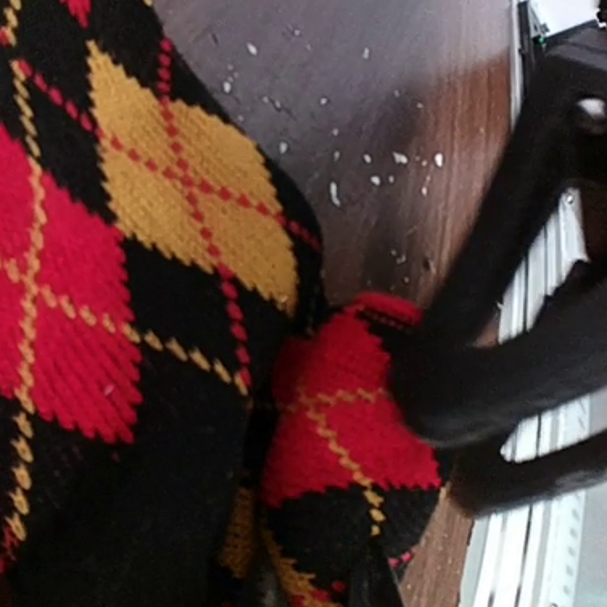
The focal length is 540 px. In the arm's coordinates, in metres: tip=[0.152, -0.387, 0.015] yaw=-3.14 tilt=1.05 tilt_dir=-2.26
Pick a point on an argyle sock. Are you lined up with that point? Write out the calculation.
Argyle sock: pixel (57, 213)
Where the gripper would land if it went straight down: (317, 568)
Error right in the picture ≈ -0.054 m
Error up in the picture ≈ 0.055 m
Picture right, in the arm's axes = (cos(yaw), sin(yaw)) = (cos(-3.14), sin(-3.14)) = (-1.000, -0.002)
Picture up, in the arm's axes = (-sin(yaw), cos(yaw)) = (0.002, -1.000)
Move = error right × picture right + error up × picture up = -0.054 × (-1.000, -0.002) + 0.055 × (0.002, -1.000) = (0.054, -0.055) m
Goal = tip + move = (0.152, -0.387) + (0.054, -0.055) = (0.206, -0.442) m
Length of the move = √(0.054² + (-0.055)²) = 0.077 m
Lined up (within 0.02 m)? 0.077 ≥ 0.02, so no
